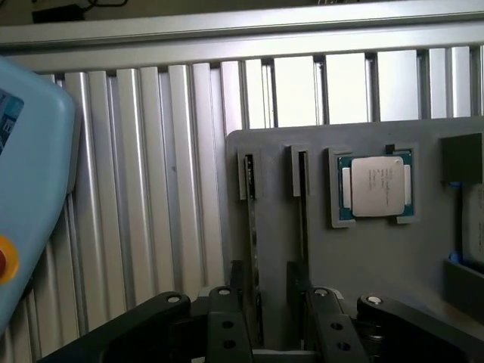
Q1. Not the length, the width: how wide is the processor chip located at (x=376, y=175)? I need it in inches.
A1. roughly 1.5 in

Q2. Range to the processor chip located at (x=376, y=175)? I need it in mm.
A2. roughly 210 mm

